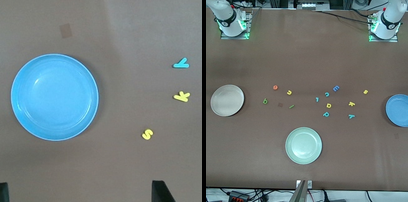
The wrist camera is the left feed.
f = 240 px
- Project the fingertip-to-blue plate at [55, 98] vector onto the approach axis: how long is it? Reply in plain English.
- Looks like 40.1 centimeters.
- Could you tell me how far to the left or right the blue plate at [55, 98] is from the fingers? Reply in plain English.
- About 8.7 centimeters to the left.
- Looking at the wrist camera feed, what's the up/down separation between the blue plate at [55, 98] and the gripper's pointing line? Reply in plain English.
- 2.0 centimeters up relative to the gripper axis.
